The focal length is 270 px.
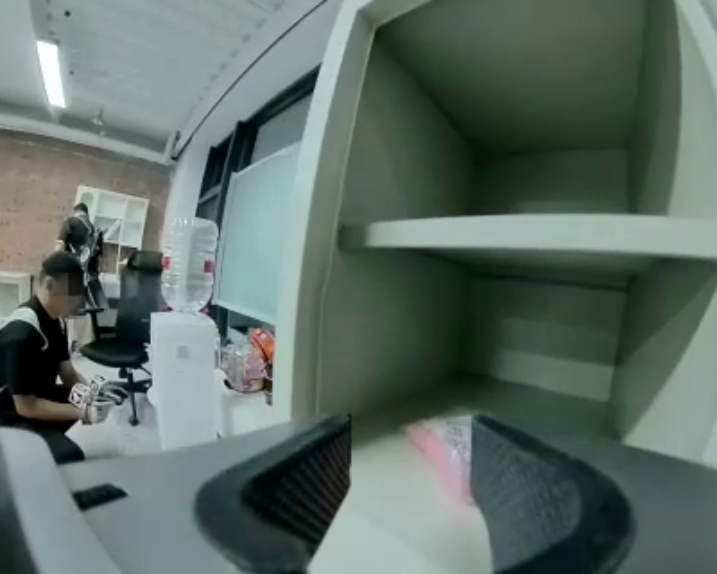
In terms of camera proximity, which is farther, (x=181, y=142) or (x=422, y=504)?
(x=181, y=142)

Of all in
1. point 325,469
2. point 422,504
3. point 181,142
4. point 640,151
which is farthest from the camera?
point 181,142

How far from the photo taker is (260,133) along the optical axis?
2361 millimetres

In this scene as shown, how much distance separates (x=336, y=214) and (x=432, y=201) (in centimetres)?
20.1

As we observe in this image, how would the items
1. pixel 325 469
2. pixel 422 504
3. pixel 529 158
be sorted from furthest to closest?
pixel 529 158 > pixel 422 504 > pixel 325 469

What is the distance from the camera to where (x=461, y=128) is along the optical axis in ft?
1.26

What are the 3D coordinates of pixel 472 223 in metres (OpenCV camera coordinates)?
(0.076, -0.044, 0.169)

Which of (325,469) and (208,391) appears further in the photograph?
(208,391)

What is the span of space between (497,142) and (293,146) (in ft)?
5.64

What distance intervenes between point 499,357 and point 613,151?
17.14 inches

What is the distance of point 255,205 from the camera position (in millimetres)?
2104

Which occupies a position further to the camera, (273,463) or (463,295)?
(463,295)

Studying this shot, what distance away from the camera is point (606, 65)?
0.16 meters

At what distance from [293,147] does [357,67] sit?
5.969 ft

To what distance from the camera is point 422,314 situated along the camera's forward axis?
0.38 m

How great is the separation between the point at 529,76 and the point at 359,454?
448 millimetres

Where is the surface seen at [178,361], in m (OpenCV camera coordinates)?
(-0.831, 0.335, 1.143)

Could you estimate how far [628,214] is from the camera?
0.30m

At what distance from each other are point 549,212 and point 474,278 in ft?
0.62

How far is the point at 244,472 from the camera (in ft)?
0.17

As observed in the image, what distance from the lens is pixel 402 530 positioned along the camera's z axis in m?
0.14

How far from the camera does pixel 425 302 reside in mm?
378

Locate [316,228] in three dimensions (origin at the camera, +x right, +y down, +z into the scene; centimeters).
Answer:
(-3.3, -4.5, 20.7)
